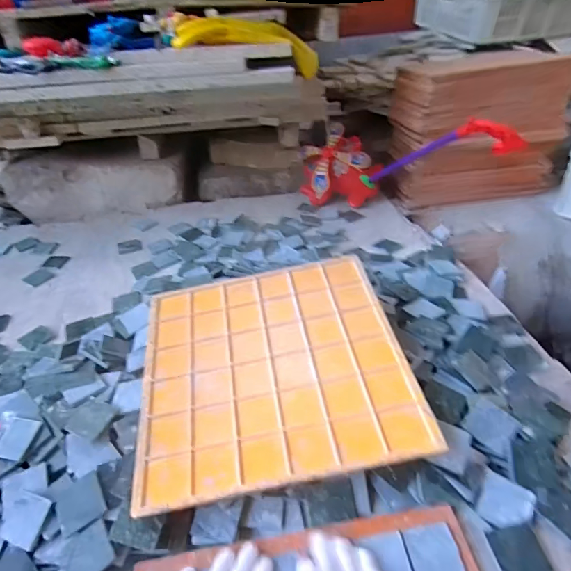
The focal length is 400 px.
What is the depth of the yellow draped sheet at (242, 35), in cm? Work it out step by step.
Edge pixels: (168, 23), (318, 57)
True span ≈ 31.1 cm
Span in pixels = sqrt((318 - 168)^2 + (57 - 23)^2) = 154 px
Depth = focal length * true span / span in pixels = 400 * 31.1 / 154 = 80.8 cm
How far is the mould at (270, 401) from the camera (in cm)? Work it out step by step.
Edge pixels: (130, 515), (448, 447)
True span ≈ 42.9 cm
Span in pixels = sqrt((448 - 130)^2 + (515 - 447)^2) = 325 px
Depth = focal length * true span / span in pixels = 400 * 42.9 / 325 = 52.8 cm
